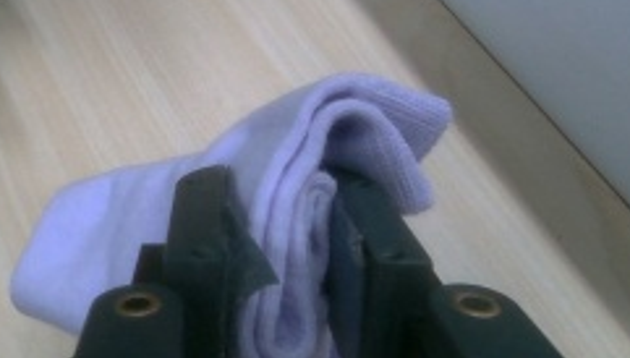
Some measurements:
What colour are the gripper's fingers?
The gripper's fingers are black.
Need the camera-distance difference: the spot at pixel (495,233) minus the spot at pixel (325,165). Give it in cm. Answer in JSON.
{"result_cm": 10.9}
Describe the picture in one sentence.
A dark two-fingered gripper holds a folded lavender fabric item above a light wood-look surface.
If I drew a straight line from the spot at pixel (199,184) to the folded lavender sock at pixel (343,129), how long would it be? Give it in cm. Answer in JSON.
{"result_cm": 2.5}
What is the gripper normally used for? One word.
Grasping
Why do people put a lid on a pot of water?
A lid traps heat so the water boils faster.
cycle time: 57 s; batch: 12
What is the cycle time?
57 seconds
